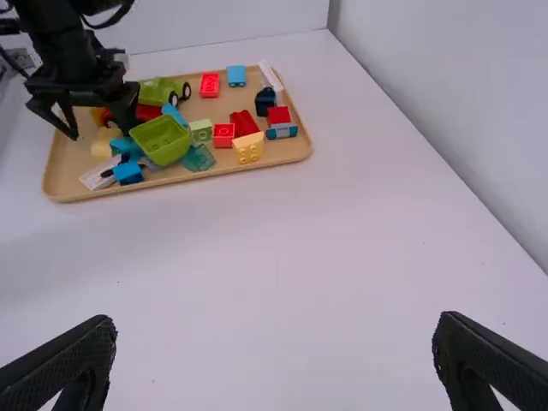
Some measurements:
| distance from camera to the surface at [298, 272] | 38 centimetres |
| camera depth of the surface at [455, 26] | 46 centimetres |
| the surface at [414, 70] camera range | 56 centimetres |
| the surface at [65, 285] depth (from camera) | 37 centimetres |
